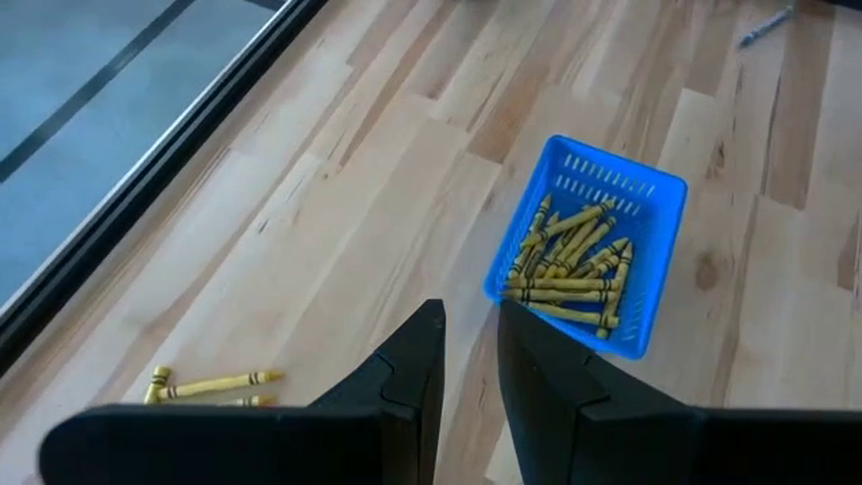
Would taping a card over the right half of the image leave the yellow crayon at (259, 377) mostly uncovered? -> yes
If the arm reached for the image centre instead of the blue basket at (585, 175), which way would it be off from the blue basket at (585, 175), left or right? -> left
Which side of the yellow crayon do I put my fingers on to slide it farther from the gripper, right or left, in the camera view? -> right
